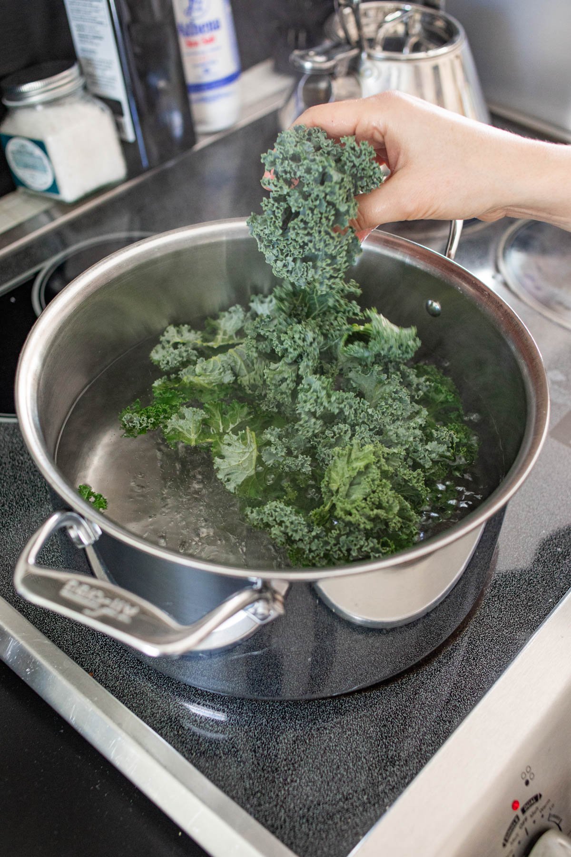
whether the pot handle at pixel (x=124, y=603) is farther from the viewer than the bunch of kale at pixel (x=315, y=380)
no

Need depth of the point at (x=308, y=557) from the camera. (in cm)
approximately 49.6 cm

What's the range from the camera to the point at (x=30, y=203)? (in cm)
approximately 74.1 cm

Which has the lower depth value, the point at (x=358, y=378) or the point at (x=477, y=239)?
the point at (x=358, y=378)

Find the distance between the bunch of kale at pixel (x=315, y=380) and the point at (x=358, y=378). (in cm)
approximately 3.9 cm

